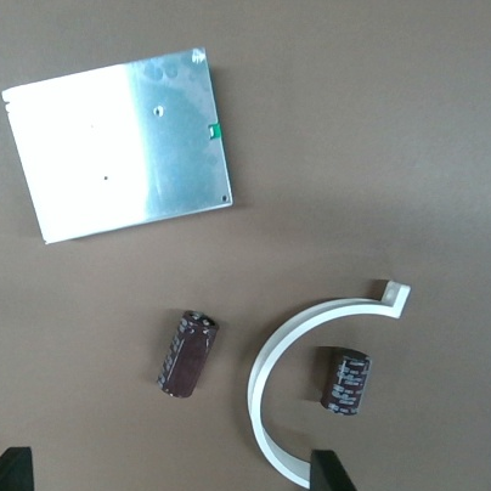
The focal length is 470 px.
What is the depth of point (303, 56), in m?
0.326
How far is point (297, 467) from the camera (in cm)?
39.4
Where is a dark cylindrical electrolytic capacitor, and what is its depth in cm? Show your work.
Pixel: (349, 365)
Edge pixels: (337, 412), (353, 351)
Size in pixels = √((353 - 337)² + (412 - 351)²) = 63 px
True size ≈ 4.9 cm
Depth = focal length · true size / size in pixels = 470 · 4.9 / 63 = 36.6 cm
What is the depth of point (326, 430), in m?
0.403
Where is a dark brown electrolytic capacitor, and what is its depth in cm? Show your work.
Pixel: (195, 334)
Edge pixels: (171, 395), (203, 315)
Size in pixels = √((203 - 171)² + (395 - 315)²) = 86 px
True size ≈ 6.6 cm
Depth = focal length · true size / size in pixels = 470 · 6.6 / 86 = 36.1 cm
